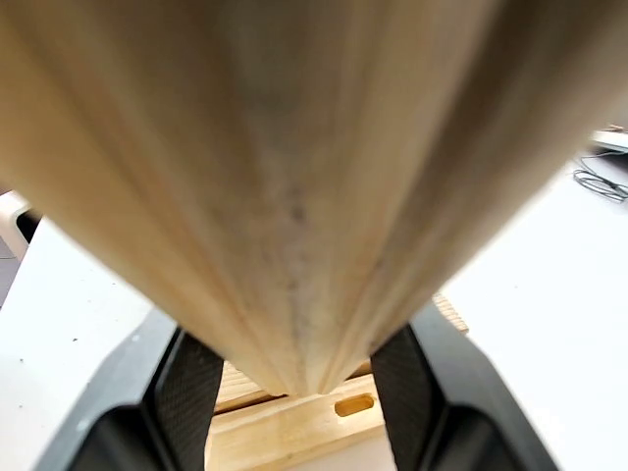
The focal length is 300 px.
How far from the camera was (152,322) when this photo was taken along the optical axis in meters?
0.07

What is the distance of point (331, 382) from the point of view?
3.56 inches

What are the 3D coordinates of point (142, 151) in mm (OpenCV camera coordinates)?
(-24, -15, 45)

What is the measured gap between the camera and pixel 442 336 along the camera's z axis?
0.06 m

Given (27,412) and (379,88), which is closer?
(379,88)

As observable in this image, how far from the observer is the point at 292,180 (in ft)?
0.15

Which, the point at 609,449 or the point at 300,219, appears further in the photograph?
the point at 609,449

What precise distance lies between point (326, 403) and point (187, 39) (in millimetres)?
208

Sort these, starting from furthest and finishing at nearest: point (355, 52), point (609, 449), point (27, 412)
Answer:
point (609, 449), point (27, 412), point (355, 52)

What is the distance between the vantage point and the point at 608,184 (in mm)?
613

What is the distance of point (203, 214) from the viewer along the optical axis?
47 mm

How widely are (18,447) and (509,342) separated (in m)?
0.39

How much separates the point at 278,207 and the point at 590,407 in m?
0.35

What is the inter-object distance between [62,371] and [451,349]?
256 millimetres

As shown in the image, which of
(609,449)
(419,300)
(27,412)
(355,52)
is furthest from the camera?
(609,449)

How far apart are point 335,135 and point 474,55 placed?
2.3cm

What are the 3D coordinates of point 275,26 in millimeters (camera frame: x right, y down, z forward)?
(-4, -31, 41)

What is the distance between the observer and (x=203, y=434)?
0.07m

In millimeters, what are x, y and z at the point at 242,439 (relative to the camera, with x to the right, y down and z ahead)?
(-37, 111, 179)

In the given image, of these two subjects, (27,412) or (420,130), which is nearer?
(420,130)

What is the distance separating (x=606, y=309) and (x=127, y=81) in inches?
19.39

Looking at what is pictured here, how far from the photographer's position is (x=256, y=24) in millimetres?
40

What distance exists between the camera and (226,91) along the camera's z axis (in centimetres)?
4.3
